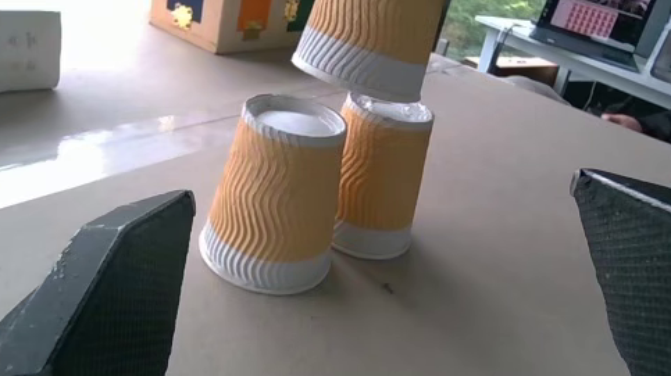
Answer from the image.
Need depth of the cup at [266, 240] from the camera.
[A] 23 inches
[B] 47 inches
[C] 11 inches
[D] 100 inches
[C]
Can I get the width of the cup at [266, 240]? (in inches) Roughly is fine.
2 inches
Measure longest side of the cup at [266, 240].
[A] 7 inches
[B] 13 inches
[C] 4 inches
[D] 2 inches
[C]
